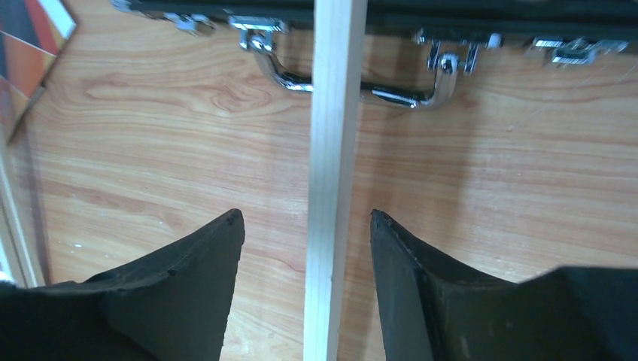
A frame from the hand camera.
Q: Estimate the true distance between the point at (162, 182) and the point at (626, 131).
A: 28.4 centimeters.
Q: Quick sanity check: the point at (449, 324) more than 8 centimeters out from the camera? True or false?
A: False.
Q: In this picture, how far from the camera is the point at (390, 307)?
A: 9.9 centimeters.
